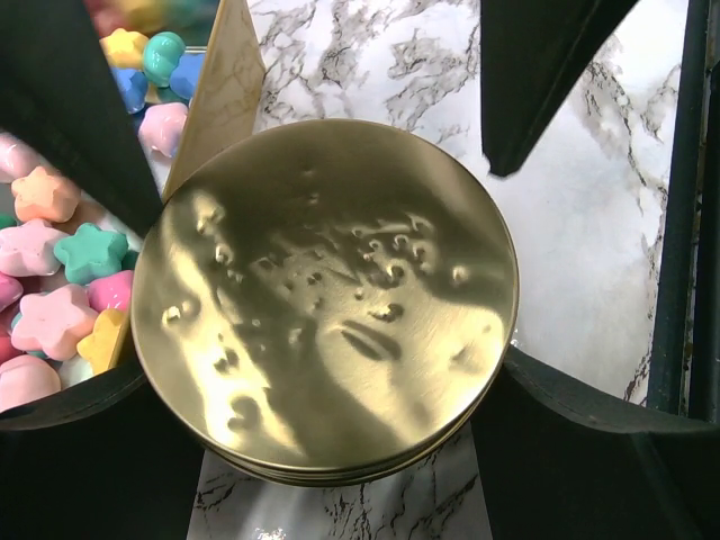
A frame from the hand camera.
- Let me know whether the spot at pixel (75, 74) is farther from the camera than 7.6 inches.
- Nope
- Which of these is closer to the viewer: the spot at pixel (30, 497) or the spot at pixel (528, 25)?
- The spot at pixel (30, 497)
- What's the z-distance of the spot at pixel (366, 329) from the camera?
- 3.4 inches
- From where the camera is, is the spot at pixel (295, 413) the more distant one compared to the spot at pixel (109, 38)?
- Nope
